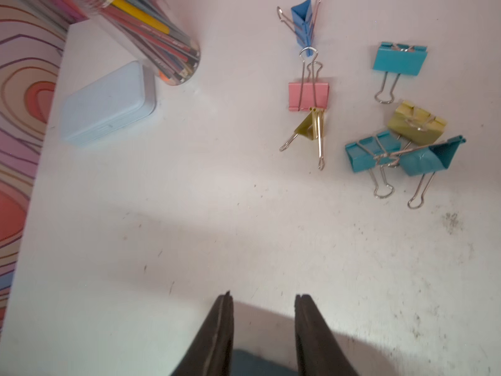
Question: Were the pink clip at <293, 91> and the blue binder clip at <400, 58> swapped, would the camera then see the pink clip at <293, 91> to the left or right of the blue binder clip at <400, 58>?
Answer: right

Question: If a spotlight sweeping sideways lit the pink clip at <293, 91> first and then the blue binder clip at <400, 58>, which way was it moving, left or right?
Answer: right

